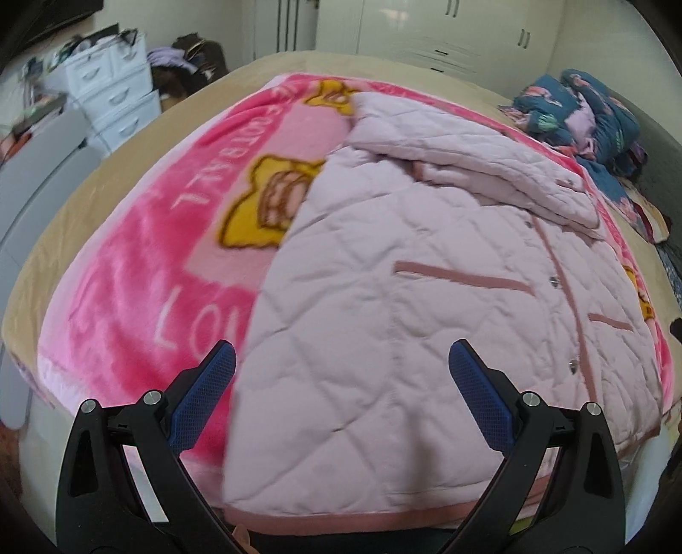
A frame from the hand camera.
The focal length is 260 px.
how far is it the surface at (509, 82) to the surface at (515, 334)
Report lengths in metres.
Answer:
2.985 m
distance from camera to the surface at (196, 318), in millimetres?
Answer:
179 mm
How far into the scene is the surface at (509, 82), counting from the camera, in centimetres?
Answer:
172.4 cm
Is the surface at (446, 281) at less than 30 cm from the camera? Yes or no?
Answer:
yes
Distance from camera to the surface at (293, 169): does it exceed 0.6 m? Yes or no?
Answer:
no
